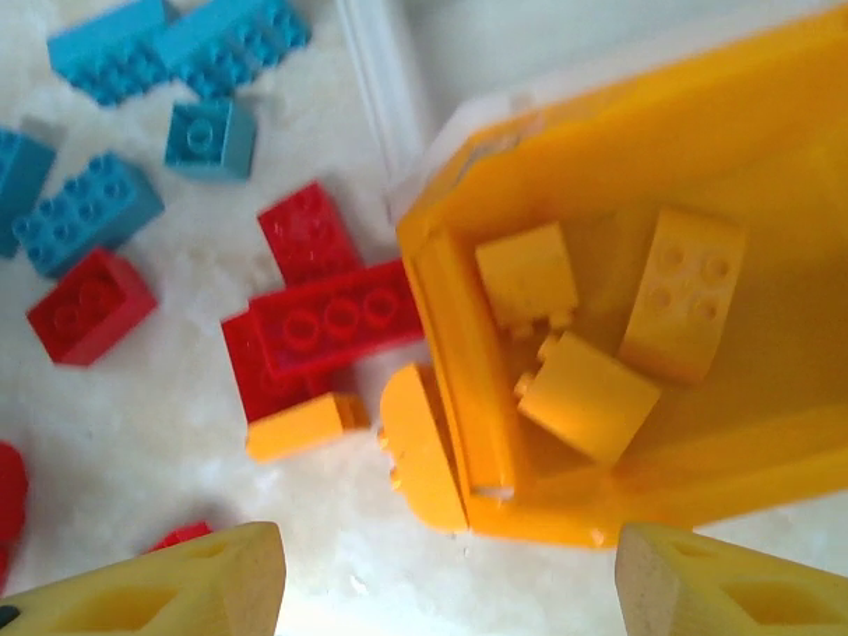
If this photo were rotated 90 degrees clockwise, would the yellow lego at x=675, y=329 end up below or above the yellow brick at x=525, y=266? below
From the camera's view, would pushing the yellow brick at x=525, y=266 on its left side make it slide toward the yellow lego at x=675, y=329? yes
